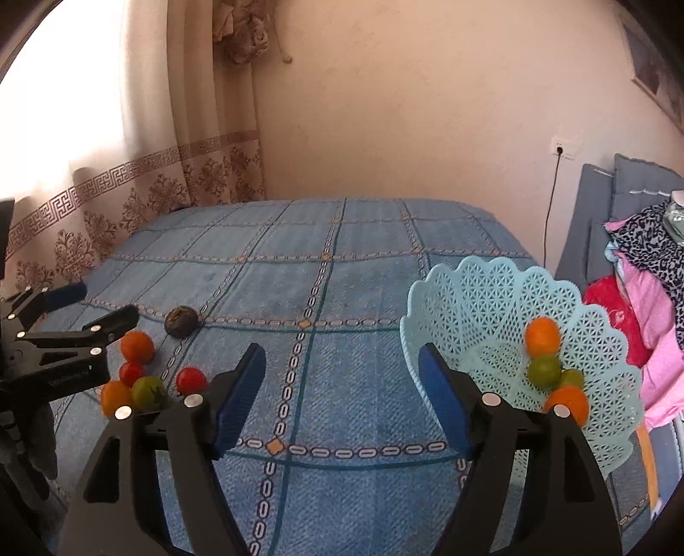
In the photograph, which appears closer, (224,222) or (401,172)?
(224,222)

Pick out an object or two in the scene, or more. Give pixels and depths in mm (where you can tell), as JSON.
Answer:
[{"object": "pale blue lattice basket", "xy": [478, 299], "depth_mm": 220}, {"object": "cable", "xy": [553, 189]}]

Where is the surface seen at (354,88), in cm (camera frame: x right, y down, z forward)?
(6.8, -83.5, 91.8)

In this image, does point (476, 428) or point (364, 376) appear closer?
point (476, 428)

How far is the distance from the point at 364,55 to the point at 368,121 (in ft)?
1.061

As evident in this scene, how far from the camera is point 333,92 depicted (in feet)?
3.082

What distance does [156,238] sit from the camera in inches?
17.79

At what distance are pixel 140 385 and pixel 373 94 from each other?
121.6 cm

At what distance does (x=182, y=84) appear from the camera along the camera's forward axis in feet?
1.749

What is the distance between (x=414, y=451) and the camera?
144 mm

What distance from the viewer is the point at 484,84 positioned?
79.4 centimetres

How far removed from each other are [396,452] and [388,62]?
1265 mm

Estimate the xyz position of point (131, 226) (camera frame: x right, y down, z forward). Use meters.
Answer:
(-0.522, -0.137, 0.500)

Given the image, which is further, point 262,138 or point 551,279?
point 262,138

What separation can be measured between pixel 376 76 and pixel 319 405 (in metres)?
1.207

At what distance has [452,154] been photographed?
1017 millimetres

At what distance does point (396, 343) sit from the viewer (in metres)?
0.228

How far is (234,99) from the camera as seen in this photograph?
2.981 ft
